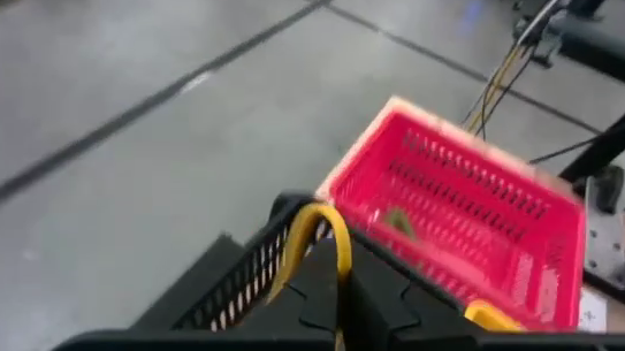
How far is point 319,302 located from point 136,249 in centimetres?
135.7

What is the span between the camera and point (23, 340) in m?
1.018

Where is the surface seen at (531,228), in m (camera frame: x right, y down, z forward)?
(0.163, 0.040, 0.279)

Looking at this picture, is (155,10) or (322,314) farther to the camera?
(155,10)

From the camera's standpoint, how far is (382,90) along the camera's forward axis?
2178 mm

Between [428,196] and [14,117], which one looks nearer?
[428,196]

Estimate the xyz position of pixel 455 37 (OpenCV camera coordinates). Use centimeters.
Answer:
(105.9, -102.5, 281.9)

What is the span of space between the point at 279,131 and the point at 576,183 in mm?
1341

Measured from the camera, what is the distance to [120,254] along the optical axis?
1.231 m

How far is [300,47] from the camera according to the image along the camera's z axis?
2.321m

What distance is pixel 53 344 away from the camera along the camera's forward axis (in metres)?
1.023

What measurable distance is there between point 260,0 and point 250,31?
0.440 metres

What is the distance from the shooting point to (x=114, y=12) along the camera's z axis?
219.4 cm

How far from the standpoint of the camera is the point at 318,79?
2120 mm

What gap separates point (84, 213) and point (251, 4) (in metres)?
1.869

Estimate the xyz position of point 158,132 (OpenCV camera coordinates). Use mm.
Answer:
(-681, -187, 1629)

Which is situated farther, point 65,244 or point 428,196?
point 65,244

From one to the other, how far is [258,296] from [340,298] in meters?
0.144

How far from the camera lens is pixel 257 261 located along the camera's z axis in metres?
0.203

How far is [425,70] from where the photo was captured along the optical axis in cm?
241.2

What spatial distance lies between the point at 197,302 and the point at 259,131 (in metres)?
1.612

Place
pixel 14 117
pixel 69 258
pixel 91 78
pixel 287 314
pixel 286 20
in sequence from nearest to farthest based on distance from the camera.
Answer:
pixel 287 314
pixel 69 258
pixel 14 117
pixel 91 78
pixel 286 20

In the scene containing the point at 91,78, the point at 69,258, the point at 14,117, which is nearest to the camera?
the point at 69,258
